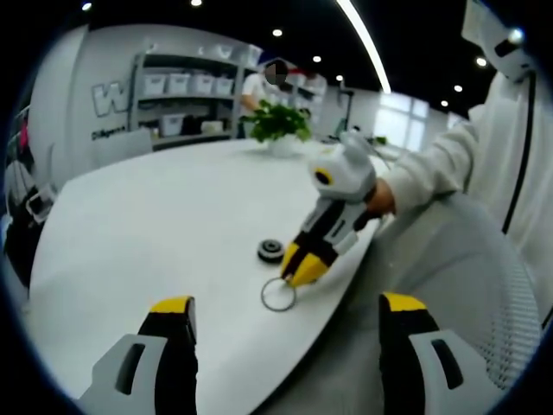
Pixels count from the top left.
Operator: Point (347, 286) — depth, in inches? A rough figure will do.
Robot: 10 in
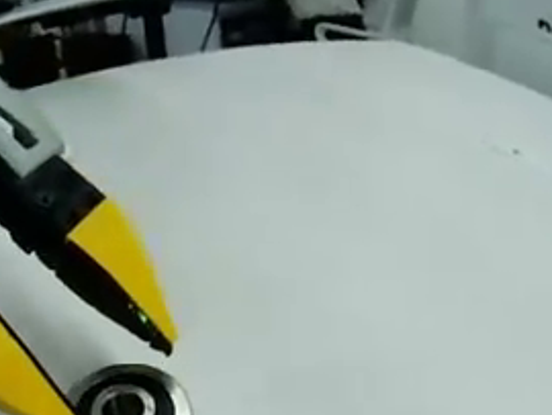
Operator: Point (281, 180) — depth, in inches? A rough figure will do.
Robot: 12 in
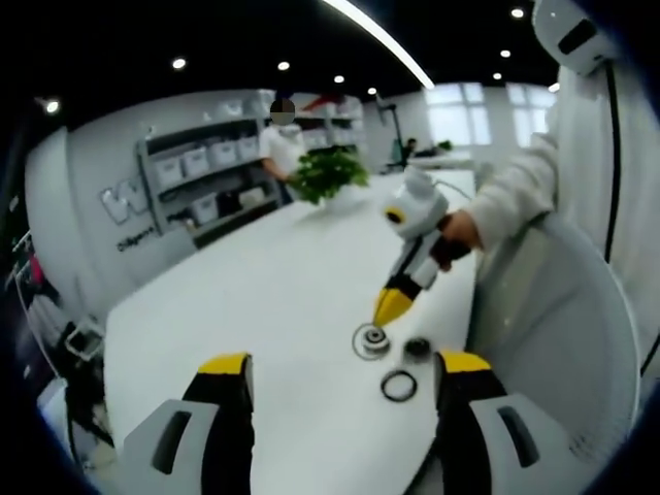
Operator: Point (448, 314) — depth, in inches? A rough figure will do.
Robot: 13 in
